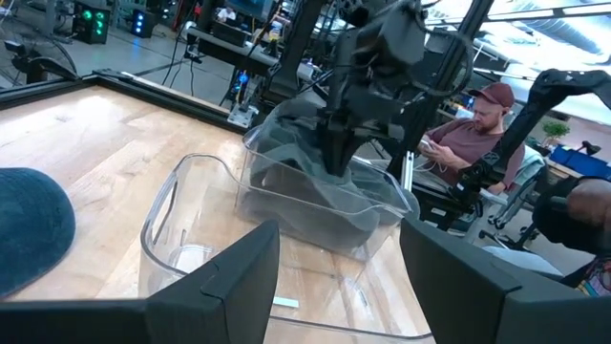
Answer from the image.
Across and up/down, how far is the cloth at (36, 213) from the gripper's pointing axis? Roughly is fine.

242 mm to the left; 64 mm down

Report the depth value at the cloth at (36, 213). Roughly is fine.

261 mm

